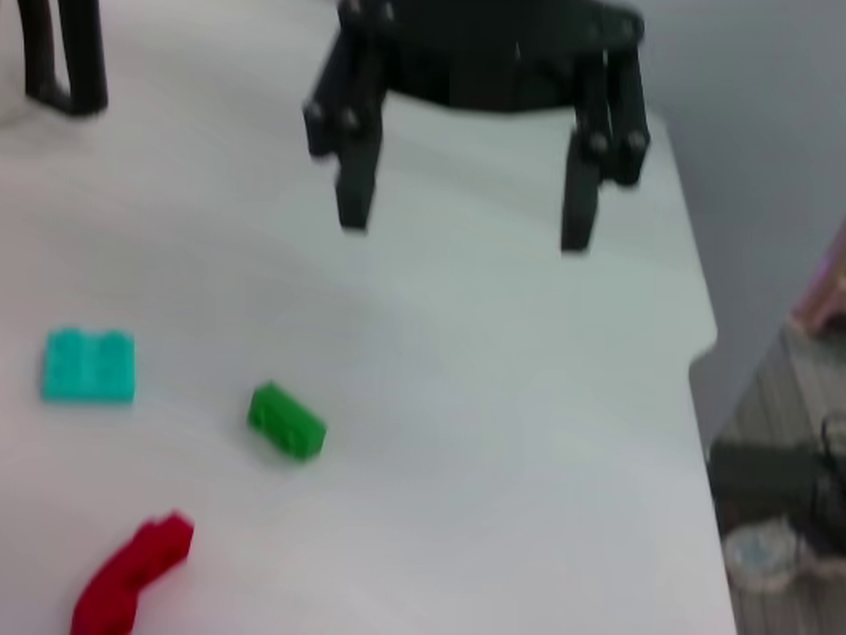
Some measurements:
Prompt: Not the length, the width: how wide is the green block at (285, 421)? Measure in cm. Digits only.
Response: 1.8

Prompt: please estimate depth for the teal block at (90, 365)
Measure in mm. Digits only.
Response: 363

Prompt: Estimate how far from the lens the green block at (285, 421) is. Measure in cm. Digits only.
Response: 36.3

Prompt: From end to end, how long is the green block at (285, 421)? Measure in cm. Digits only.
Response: 3.3

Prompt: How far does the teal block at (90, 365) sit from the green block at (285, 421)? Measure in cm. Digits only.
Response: 7.5

